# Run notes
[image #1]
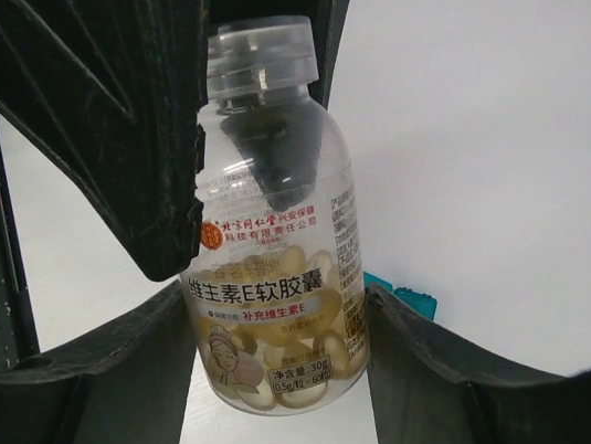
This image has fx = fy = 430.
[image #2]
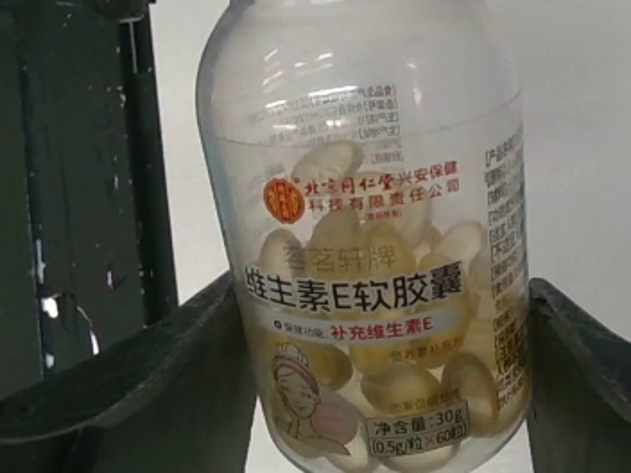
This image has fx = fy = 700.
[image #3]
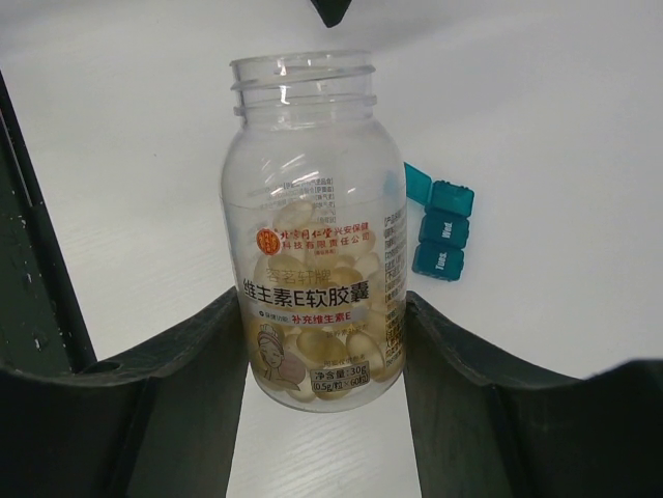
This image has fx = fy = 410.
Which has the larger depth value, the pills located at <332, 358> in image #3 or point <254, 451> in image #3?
point <254, 451> in image #3
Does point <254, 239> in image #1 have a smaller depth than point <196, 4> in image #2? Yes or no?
Yes.
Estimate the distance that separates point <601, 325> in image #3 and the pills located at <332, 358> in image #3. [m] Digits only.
0.372
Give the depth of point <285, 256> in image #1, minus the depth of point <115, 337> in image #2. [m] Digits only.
-0.313
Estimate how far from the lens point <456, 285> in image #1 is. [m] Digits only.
0.407
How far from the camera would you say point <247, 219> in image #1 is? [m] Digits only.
0.094
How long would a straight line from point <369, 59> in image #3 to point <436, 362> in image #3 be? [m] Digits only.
0.382
